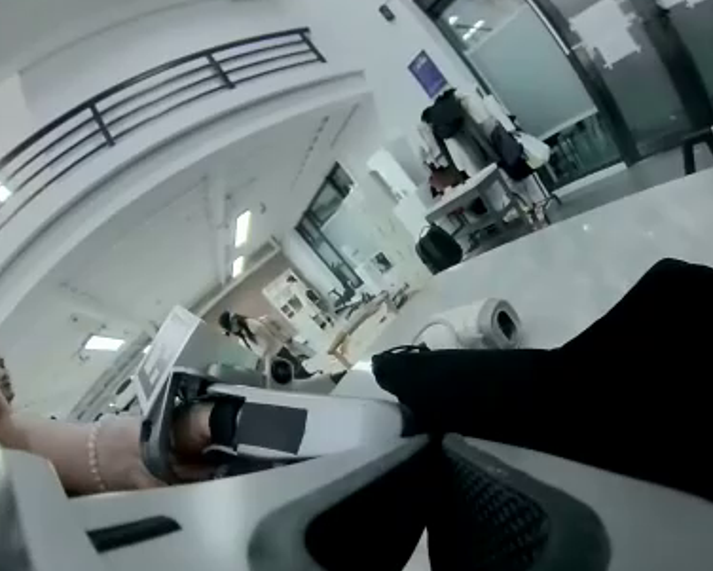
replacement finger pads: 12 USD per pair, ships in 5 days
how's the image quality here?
Soft and a bit blurry
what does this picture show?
A tilted wide-angle view of a bright indoor workspace with a railed upper level, a hand in a gripper device up close, and a person in the background.
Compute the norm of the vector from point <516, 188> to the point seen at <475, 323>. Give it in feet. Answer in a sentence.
The distance of point <516, 188> from the point seen at <475, 323> is about 8.9 feet.
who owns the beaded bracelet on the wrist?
Can't tell from a photo who owns it.
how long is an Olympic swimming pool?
An Olympic pool is 50 metres long.
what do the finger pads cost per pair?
12 USD
